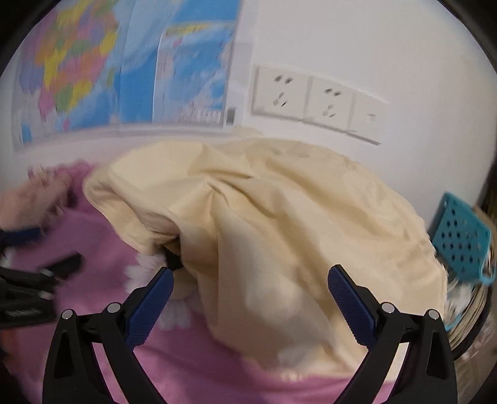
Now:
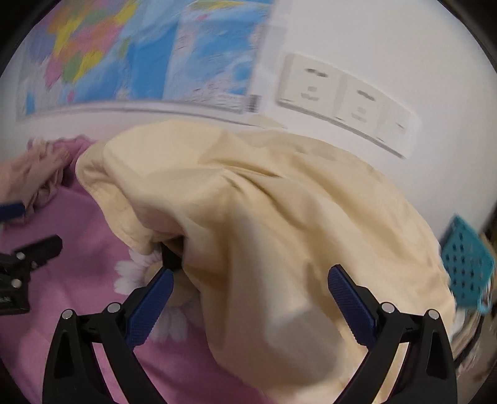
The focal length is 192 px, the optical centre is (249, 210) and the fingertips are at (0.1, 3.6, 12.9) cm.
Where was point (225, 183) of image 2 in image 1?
[209, 189]
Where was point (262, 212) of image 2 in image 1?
[242, 209]
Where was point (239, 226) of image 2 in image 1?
[222, 222]
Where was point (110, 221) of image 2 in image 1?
[119, 230]
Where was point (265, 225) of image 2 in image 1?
[245, 219]
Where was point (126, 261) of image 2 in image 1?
[134, 266]
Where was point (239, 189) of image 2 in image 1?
[221, 192]
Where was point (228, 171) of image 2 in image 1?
[211, 179]
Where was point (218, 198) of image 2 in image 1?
[204, 201]
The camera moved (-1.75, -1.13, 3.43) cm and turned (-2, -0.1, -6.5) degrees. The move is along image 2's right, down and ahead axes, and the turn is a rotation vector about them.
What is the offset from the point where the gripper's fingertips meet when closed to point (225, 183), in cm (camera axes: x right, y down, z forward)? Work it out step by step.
Same point in image 1: (209, 189)
Lens distortion: small
With the camera's turn undone = (209, 189) rotated by (2, 0.1, 6.5) degrees = (212, 178)
Shift in x = 212 - 225 = -13 px
Pixels from centre = 212 - 249 = -37 px
Depth = (focal length * move right - pixels from centre * move ahead) / shift = (192 * (-1.75) - (-37) * 3.43) / (-13) = (-336 - (-126.91)) / (-13) = -209.09 / (-13) = 16.1 cm
Right of the camera = (x - centre x) * depth / focal length = (225 - 249) * 16.1 / 192 = -2.0 cm
Down from the camera = (y - centre y) * depth / focal length = (183 - 210) * 16.1 / 192 = -2.3 cm
From the fingertips = (right, down, depth) - fingertips = (-2.0, -2.3, 16.1) - (0.1, 3.6, 12.9) = (-2.1, -5.9, 3.2) cm
Would closing now pinch that exact spot? no
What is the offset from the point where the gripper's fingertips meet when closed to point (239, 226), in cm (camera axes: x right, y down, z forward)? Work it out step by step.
Same point in image 1: (222, 222)
Lens distortion: small
With the camera's turn undone = (222, 222) rotated by (2, 0.1, 6.5) degrees = (222, 212)
Shift in x = 222 - 239 = -17 px
Pixels from centre = 222 - 249 = -27 px
Depth = (focal length * move right - pixels from centre * move ahead) / shift = (192 * (-1.75) - (-27) * 3.43) / (-17) = (-336 - (-92.61)) / (-17) = -243.39 / (-17) = 14.3 cm
Right of the camera = (x - centre x) * depth / focal length = (239 - 249) * 14.3 / 192 = -0.7 cm
Down from the camera = (y - centre y) * depth / focal length = (226 - 210) * 14.3 / 192 = 1.2 cm
From the fingertips = (right, down, depth) - fingertips = (-0.7, 1.2, 14.3) - (0.1, 3.6, 12.9) = (-0.8, -2.4, 1.4) cm
Would closing now pinch that exact spot? no
